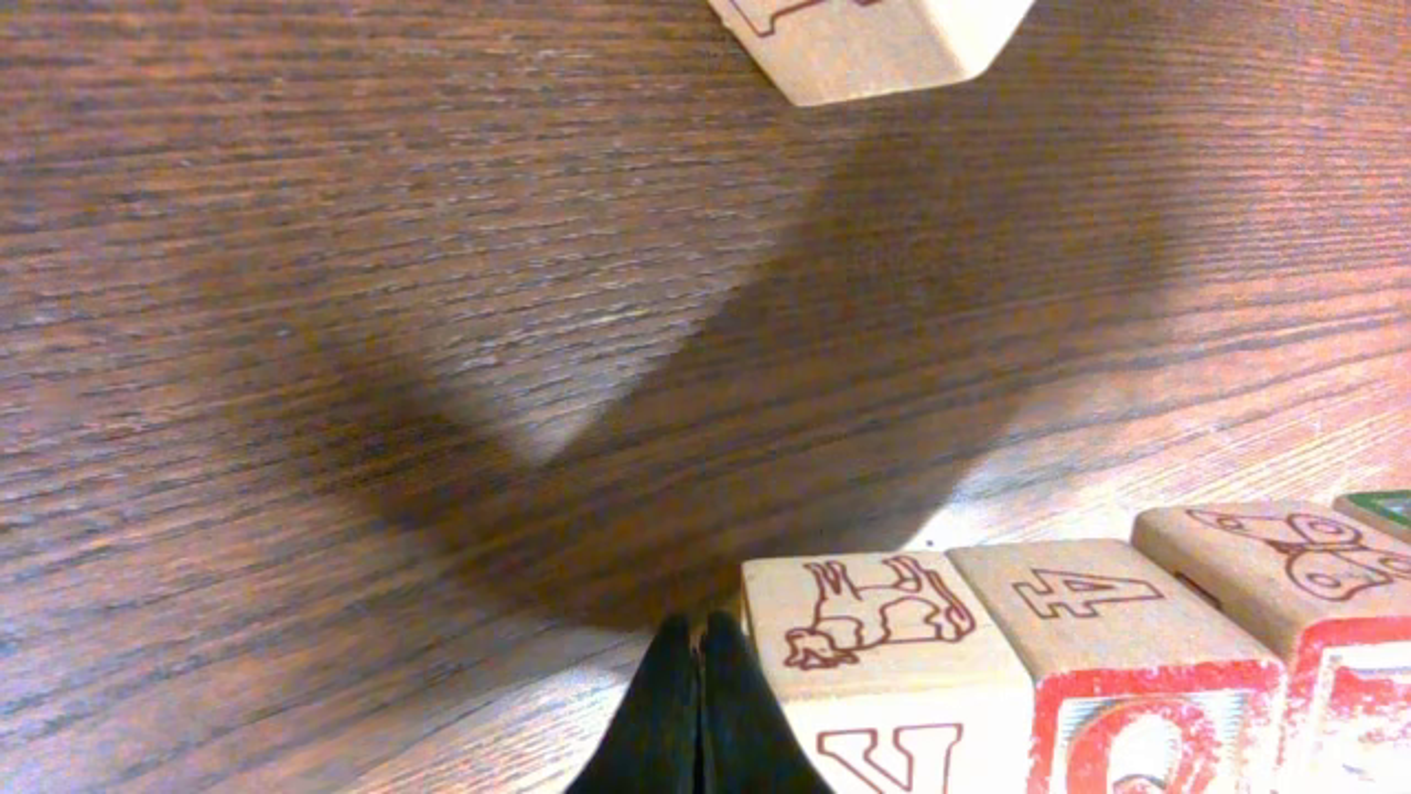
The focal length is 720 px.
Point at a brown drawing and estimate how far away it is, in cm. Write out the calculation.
Position in the image: (909, 609)
Endpoints: (811, 615), (965, 606)
Size in pixels = sqrt((965 - 811)^2 + (615 - 606)^2) = 154 px
Actual size ≈ 2.0 cm
Depth = focal length * actual size / size in pixels = 720 * 2.0 / 154 = 9.4 cm
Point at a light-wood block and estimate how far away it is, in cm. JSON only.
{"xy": [894, 671], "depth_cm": 8.1}
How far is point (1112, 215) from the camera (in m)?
0.135
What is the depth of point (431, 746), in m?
0.089
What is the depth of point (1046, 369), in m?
0.135
